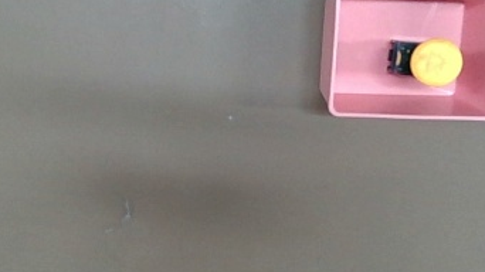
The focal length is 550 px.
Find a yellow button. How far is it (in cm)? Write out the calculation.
Pixel: (437, 60)
Edge pixels: (410, 62), (463, 62)
Span in the image = 463 − 410 = 53 px
Physical span ≈ 4.0 cm
Depth = focal length × physical span ÷ span in the image = 550 × 4.0 ÷ 53 = 41.5 cm
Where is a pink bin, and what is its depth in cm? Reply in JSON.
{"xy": [368, 14], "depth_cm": 50.9}
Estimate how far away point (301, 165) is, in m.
0.54
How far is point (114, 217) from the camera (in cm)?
55.5
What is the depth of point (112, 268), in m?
0.56
